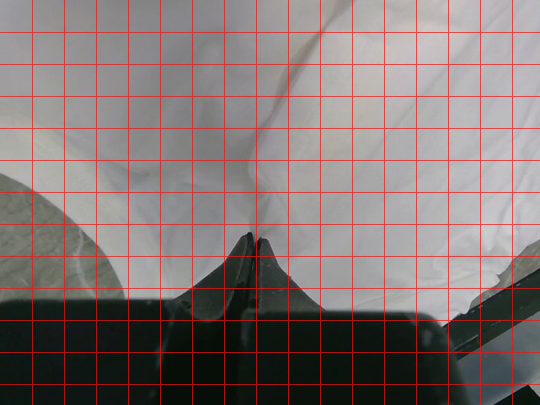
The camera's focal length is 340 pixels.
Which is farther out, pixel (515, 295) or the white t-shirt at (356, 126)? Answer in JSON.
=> {"result": "pixel (515, 295)"}
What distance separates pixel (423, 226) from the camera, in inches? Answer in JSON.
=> {"result_in": 10.4}
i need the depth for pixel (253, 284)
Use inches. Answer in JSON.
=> {"result_in": 3.6}
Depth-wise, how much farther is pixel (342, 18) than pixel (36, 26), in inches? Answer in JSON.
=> {"result_in": 1.4}
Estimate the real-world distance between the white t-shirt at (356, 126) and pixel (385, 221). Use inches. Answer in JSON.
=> {"result_in": 3.6}
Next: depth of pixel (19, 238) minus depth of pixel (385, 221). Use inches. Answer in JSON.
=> {"result_in": -3.4}
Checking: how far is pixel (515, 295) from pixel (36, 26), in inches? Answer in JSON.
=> {"result_in": 20.4}
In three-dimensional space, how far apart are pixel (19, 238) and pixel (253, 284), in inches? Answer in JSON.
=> {"result_in": 5.3}
